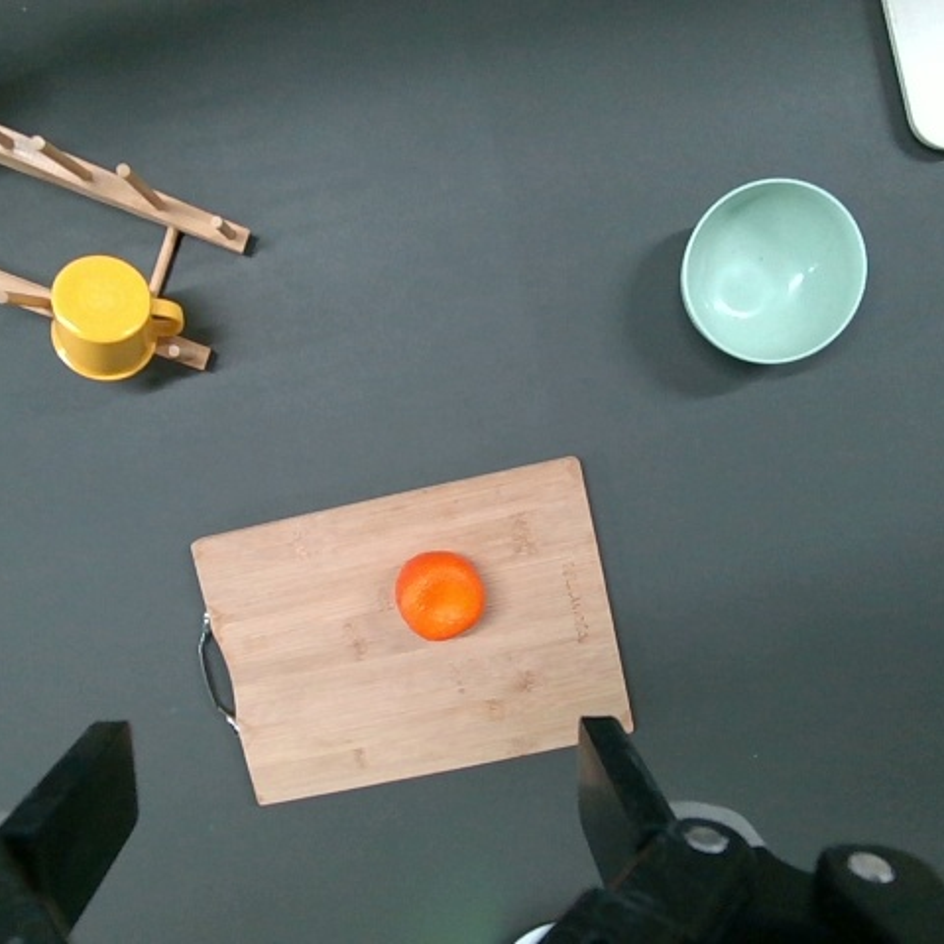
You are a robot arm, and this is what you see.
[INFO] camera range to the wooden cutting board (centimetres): 64.7
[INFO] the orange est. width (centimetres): 7.1
